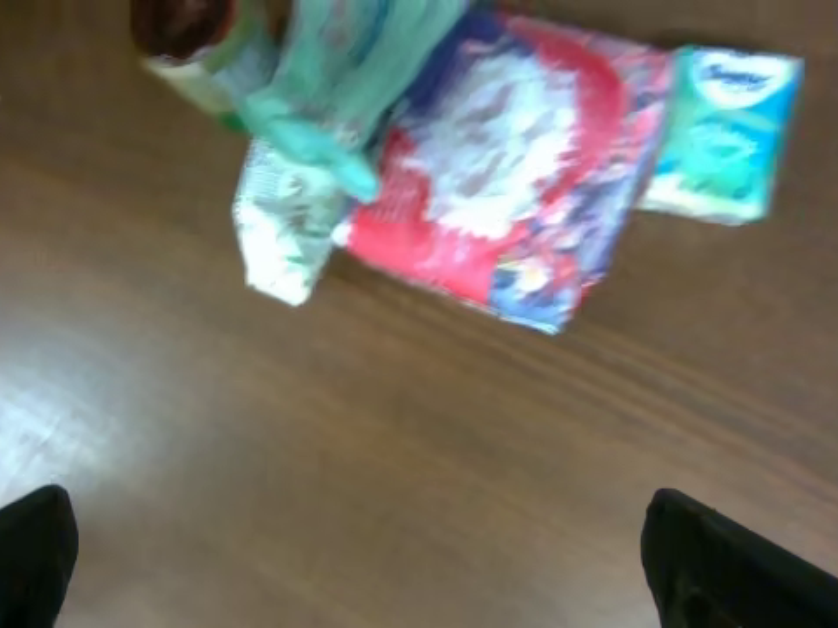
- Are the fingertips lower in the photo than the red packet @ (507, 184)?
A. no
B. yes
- B
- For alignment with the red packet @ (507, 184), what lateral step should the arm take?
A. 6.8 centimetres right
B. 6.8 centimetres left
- A
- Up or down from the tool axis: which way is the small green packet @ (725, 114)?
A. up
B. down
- A
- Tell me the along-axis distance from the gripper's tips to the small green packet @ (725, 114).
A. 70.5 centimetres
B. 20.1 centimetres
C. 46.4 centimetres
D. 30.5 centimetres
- B
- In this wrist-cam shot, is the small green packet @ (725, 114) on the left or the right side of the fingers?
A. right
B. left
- A
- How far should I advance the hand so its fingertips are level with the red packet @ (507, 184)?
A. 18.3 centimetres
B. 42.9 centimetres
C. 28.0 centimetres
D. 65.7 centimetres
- A
